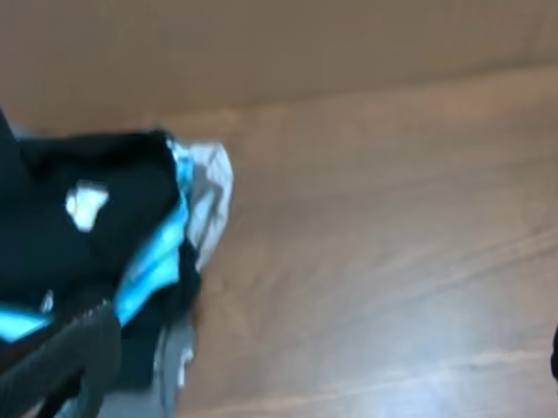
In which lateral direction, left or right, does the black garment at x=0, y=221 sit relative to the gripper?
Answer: Easy: left.
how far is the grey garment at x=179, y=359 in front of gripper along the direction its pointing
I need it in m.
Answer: That'd be 0.221 meters.
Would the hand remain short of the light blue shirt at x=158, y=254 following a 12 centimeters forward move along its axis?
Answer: yes
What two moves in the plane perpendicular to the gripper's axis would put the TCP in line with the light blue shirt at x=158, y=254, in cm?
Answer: The gripper should go 14.8 centimeters left and 15.7 centimeters down.
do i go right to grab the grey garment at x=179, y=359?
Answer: no
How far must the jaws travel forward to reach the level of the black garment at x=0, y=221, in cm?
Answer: Roughly 19.1 centimeters ahead of the tips.
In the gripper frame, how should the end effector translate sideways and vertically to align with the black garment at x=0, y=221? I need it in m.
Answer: Aligning the claw with the black garment at x=0, y=221 in the end effector's frame takes 0.233 meters left and 0.100 meters down.
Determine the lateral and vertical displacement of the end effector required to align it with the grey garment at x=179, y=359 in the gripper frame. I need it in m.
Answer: The in-plane displacement from the gripper axis to the grey garment at x=179, y=359 amounts to 0.145 meters left and 0.267 meters down.
